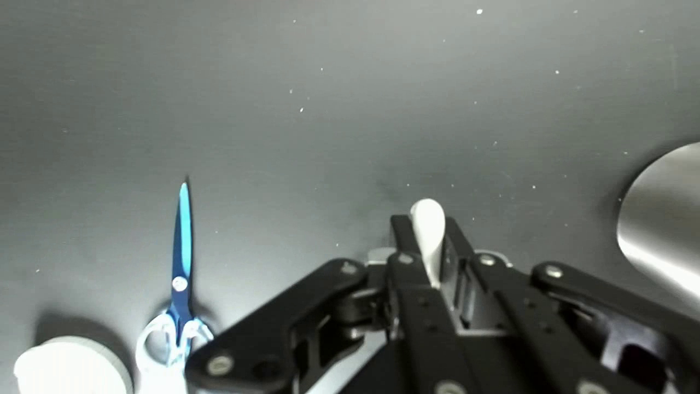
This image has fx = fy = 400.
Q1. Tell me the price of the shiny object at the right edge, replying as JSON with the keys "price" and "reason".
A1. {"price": null, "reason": "The price can't be told from the photo."}

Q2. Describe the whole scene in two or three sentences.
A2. A black robotic gripper reaches in from the bottom of the view over a dark grey surface dotted with small white specks, with a white rounded object between its jaws. A pair of scissors and a round white object are at the lower left. A shiny silver metallic object is partly visible at the right edge.

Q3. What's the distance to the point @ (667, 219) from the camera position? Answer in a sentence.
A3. The photo places the point @ (667, 219) at a depth of 8.8 inches.

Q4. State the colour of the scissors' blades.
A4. Blue

